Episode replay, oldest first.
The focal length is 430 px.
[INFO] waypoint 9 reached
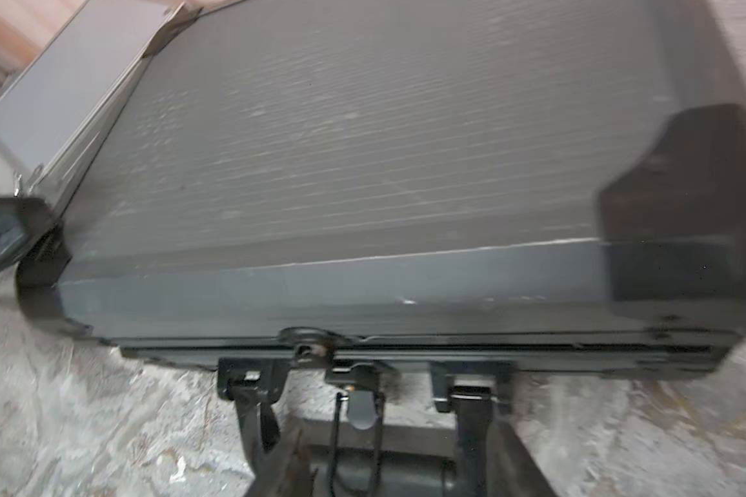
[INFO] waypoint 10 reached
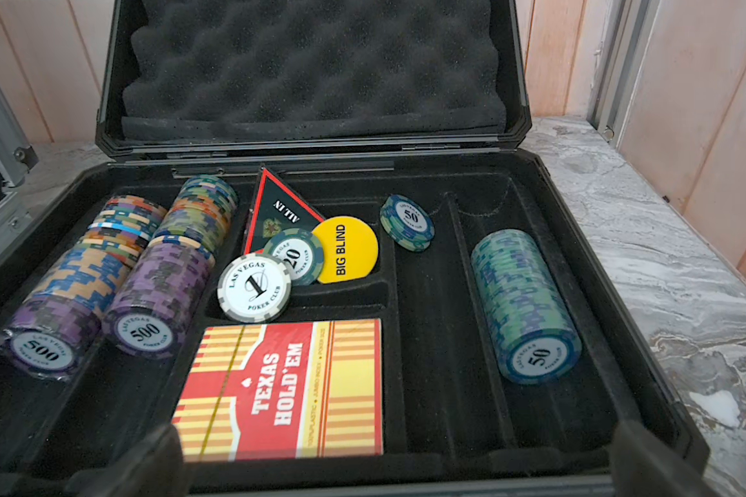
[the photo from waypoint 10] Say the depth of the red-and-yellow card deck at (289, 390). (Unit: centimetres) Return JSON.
{"answer_cm": 20.2}

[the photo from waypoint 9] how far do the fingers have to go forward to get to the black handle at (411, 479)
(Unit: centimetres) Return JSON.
{"answer_cm": 6.4}

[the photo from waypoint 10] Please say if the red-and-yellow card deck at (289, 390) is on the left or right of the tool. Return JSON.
{"answer": "left"}

